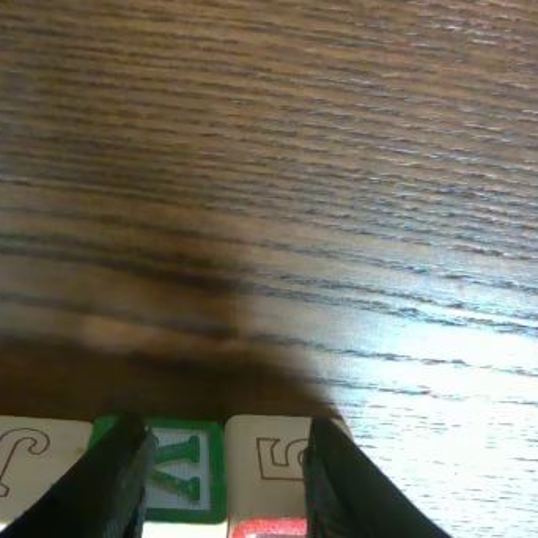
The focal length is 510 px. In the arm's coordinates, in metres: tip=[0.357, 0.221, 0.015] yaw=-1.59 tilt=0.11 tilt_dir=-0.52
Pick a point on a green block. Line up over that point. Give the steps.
Green block: at (187, 474)
Going straight down, the gripper lands at: (218, 372)
Gap right in the image ≈ -0.007 m
Gap up in the image ≈ -0.013 m
Image right, in the arm's axes = (cos(yaw), sin(yaw)) = (cos(-1.59), sin(-1.59)) = (-0.019, -1.000)
Image up, in the arm's axes = (-sin(yaw), cos(yaw)) = (1.000, -0.019)
Move = gap right · image right + gap up · image up = -0.007 · (-0.019, -1.000) + (-0.013) · (1.000, -0.019) = (-0.013, 0.007) m
New position = tip + move = (0.357, 0.221) + (-0.013, 0.007) = (0.344, 0.228) m
Distance to move = √((-0.013)² + 0.007²) = 0.015 m
Already lined up (within 0.02 m)? 0.015 < 0.02, so yes
